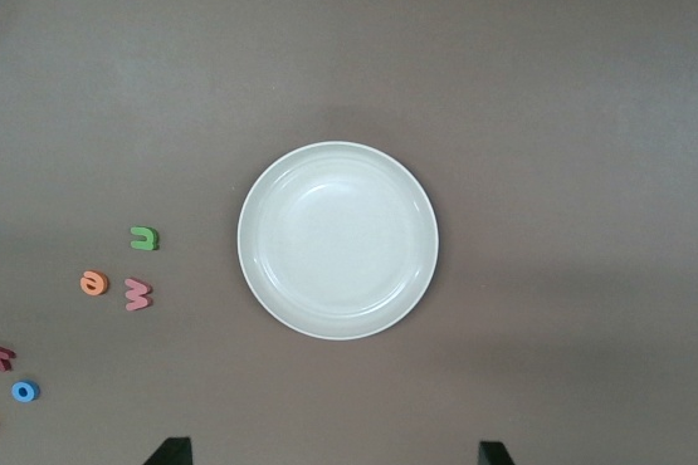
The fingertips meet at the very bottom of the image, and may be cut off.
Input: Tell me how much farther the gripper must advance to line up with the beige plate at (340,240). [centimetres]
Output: 34.6cm
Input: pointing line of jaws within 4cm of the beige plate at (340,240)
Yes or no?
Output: No
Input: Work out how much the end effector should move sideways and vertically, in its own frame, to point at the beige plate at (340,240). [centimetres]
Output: 1.8cm left and 5.5cm up
